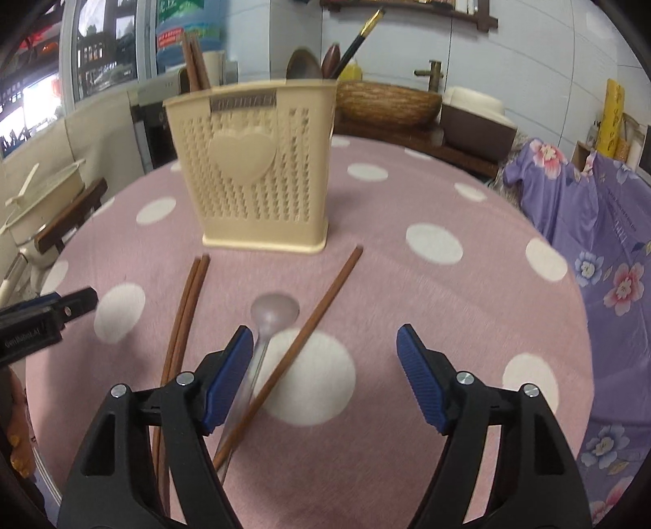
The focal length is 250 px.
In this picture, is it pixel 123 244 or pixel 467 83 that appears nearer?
pixel 123 244

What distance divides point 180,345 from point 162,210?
24.3cm

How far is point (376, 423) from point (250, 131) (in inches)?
8.62

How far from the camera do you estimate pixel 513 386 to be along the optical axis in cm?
13.6

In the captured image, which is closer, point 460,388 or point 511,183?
point 460,388

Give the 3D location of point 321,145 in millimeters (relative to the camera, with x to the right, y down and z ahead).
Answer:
(-2, -88, 171)

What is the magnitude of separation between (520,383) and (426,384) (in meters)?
0.14

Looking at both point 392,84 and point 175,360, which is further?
point 392,84

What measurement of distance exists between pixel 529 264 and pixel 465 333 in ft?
0.56

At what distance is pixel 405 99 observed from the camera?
0.60 meters

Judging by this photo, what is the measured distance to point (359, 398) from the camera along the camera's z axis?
5.61 inches

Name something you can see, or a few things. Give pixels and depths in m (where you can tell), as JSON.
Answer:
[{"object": "clear plastic spoon", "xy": [273, 310]}, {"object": "single brown wooden chopstick", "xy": [313, 321], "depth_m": 0.184}]

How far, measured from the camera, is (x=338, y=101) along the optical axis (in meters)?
0.72

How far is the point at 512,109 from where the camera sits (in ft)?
2.28

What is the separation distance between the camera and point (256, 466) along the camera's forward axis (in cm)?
10.6

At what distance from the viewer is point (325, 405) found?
0.14 m

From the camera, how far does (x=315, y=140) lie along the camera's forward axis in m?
0.17

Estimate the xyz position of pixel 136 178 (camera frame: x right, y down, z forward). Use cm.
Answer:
(-82.1, -37.3, 81.9)
